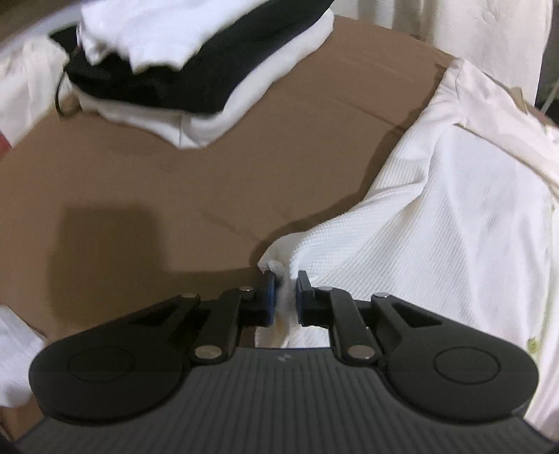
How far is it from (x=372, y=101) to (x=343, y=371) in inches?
11.98

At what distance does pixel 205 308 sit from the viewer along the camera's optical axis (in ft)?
0.301

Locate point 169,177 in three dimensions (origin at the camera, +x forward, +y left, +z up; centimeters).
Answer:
(22.7, 10.5, 4.4)

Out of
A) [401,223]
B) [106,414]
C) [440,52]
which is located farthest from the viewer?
[440,52]

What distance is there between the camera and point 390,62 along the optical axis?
342mm

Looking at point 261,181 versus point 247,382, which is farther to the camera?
point 261,181

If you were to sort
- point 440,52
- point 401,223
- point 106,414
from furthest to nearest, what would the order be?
point 440,52 → point 401,223 → point 106,414

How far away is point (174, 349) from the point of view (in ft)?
0.197

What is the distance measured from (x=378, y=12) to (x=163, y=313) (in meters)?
0.938

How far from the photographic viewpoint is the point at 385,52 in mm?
363

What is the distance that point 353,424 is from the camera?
0.039 m

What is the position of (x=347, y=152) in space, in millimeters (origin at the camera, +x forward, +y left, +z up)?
(237, -62, 69)

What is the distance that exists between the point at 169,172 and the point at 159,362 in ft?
0.687

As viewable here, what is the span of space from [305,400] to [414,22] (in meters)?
0.934

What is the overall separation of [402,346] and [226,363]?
0.047 m

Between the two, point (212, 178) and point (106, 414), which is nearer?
point (106, 414)

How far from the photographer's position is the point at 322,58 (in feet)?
1.069

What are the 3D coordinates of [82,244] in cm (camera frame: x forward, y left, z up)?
(20.1, 19.5, -2.0)

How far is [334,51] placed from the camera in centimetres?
34.3

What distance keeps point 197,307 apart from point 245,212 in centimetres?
12.5

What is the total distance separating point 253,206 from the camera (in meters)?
0.211

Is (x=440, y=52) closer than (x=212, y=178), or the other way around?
(x=212, y=178)

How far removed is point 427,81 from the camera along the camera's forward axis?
325 millimetres
